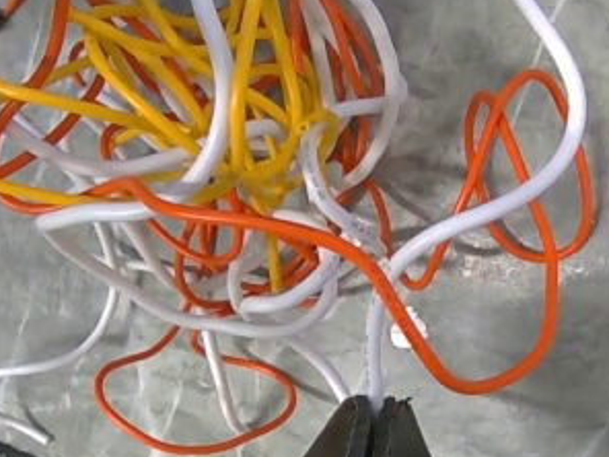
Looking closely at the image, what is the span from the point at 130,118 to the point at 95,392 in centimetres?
11.7

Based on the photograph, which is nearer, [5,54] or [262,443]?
[262,443]

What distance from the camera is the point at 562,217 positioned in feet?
0.51

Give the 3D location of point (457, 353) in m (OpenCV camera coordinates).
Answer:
(0.033, 0.027, 0.172)

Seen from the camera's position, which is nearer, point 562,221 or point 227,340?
point 562,221

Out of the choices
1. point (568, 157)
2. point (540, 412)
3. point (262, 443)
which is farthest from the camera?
point (262, 443)

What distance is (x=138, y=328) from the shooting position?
0.742ft

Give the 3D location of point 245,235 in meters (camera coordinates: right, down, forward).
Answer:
(-0.013, 0.002, 0.183)

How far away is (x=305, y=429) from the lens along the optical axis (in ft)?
0.65

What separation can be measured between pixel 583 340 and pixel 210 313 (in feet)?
0.29

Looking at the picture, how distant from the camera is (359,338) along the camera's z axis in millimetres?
187

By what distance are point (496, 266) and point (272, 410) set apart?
0.238 feet

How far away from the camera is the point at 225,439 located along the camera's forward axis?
0.704 feet

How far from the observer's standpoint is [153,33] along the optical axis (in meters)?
0.16

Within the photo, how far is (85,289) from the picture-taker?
236mm

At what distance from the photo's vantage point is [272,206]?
156mm

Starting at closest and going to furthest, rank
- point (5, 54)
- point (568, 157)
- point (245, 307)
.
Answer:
1. point (568, 157)
2. point (245, 307)
3. point (5, 54)

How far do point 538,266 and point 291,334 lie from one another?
0.06 meters

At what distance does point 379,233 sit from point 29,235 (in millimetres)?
118

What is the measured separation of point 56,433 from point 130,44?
15.0 centimetres

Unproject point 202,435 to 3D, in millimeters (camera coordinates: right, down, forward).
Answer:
(-27, 56, 219)

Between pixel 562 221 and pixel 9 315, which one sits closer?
pixel 562 221

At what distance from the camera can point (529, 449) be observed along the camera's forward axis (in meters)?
0.17
